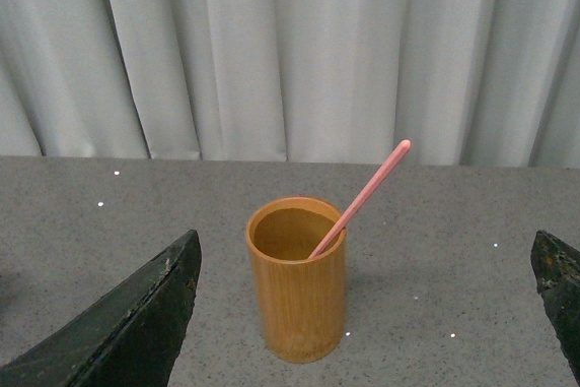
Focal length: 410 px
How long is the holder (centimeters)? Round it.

About 15 cm.

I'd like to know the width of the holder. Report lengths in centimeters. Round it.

About 7 cm.

